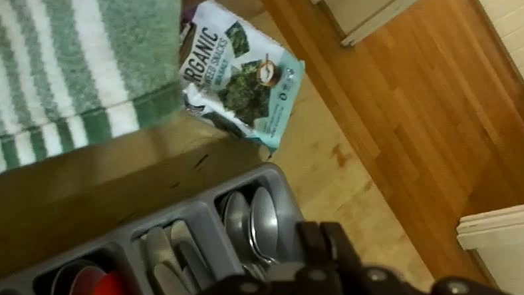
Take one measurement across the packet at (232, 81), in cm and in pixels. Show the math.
Actual size ≈ 8.4 cm
Edges: (210, 122), (260, 31)
Apparent size = √((260 − 210)² + (122 − 31)²) = 104 px
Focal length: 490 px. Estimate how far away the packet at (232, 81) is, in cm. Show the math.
Distance from the camera = focal length × actual size / apparent size = 490 × 8.4 / 104 = 39.6 cm
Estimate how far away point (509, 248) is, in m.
1.74
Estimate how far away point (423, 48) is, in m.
1.95
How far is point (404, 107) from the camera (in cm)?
181.5
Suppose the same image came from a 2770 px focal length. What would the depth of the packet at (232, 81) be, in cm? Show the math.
Distance from the camera = focal length × actual size / apparent size = 2770 × 8.4 / 104 = 223.7 cm
